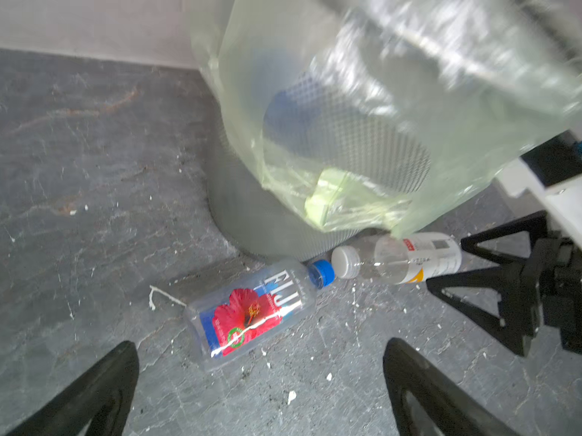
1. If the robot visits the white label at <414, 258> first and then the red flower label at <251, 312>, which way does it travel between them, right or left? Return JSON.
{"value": "left"}
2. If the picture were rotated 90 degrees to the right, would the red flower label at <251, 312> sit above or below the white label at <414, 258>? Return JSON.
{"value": "above"}
